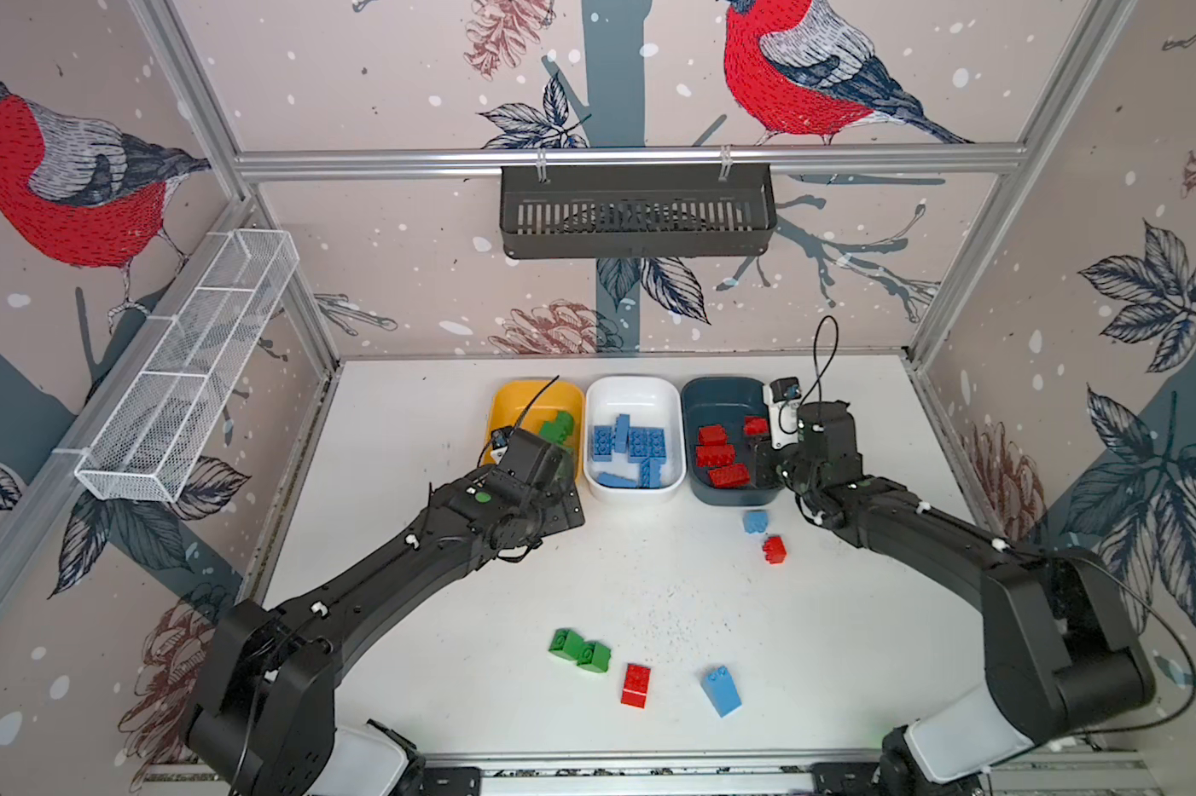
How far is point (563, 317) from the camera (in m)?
1.215
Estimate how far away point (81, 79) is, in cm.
68.1
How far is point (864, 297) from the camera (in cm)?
117.9
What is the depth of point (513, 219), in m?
0.955
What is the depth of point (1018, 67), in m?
0.867
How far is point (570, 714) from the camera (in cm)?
81.7
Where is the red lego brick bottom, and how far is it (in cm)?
(635, 691), 82.3 cm
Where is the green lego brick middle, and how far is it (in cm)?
(566, 643), 85.0 cm
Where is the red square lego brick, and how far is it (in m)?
(709, 435), 1.076 m
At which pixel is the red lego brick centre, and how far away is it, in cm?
(730, 476), 102.8 cm
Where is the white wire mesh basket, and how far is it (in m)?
(139, 452), 0.708 m
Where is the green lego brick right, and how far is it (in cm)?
(595, 655), 83.7 cm
